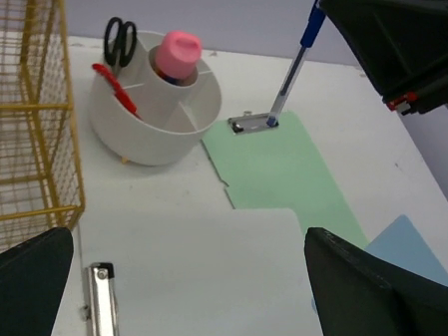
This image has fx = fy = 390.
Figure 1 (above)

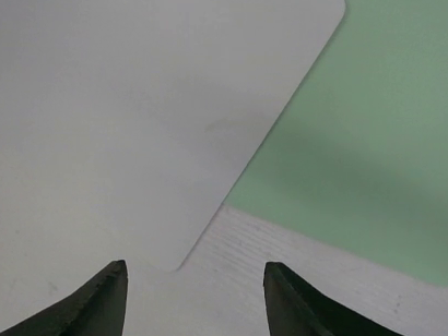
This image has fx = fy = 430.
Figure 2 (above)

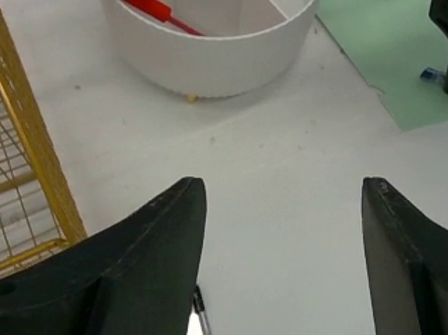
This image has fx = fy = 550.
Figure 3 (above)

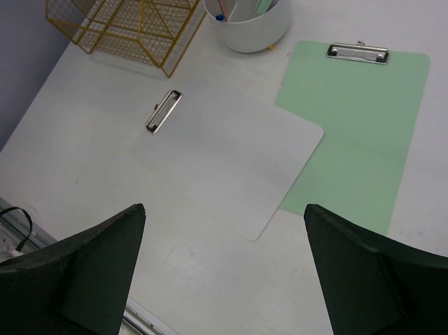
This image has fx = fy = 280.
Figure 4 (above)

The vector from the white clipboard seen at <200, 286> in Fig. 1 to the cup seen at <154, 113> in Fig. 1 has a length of 206 mm.
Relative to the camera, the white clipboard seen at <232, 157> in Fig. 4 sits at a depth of 479 mm.
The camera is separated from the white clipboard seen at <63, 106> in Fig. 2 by 316 mm.
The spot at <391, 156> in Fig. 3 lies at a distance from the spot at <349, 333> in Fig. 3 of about 128 mm.
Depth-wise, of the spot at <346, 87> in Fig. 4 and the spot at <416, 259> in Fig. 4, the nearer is the spot at <416, 259> in Fig. 4.
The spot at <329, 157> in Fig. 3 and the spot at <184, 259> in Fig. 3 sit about 267 mm from each other.
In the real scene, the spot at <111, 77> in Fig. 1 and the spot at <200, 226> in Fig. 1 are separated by 208 mm, point to point.
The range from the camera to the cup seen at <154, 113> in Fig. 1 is 447 mm.
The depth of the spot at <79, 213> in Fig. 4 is 539 mm.
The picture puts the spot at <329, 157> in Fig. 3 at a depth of 384 mm.
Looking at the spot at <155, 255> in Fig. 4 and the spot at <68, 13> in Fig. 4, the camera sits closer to the spot at <155, 255> in Fig. 4.
